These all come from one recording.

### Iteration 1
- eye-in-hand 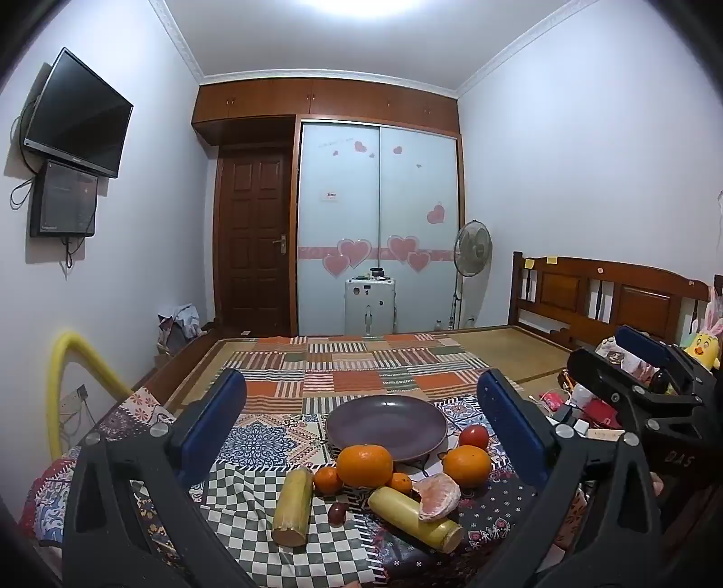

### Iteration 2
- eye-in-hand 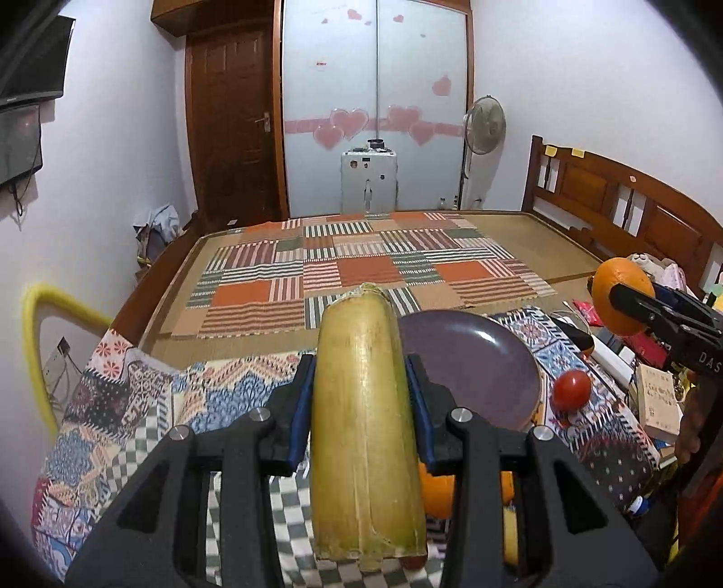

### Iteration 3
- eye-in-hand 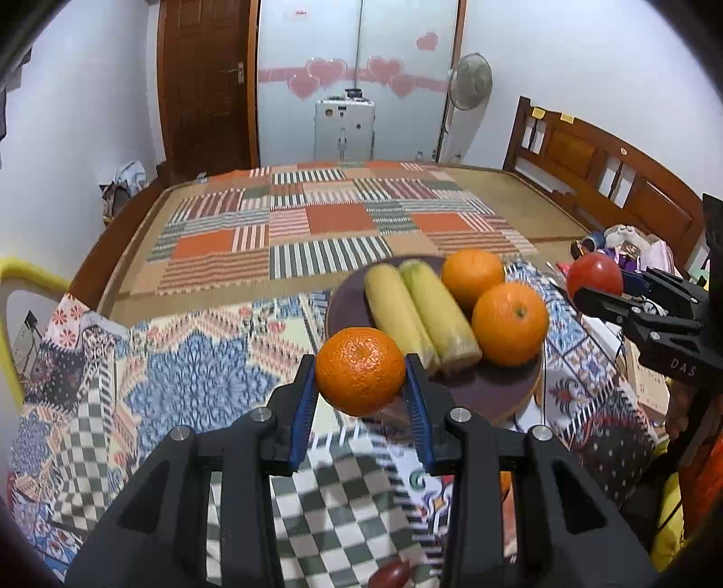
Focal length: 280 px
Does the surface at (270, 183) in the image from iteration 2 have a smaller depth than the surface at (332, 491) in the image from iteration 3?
No
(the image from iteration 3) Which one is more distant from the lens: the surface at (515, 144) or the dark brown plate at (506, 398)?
surface at (515, 144)
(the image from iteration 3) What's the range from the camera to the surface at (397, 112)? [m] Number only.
1.795
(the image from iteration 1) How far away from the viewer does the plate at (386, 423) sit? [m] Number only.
0.438
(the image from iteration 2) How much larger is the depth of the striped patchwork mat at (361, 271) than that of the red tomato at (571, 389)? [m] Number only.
0.646
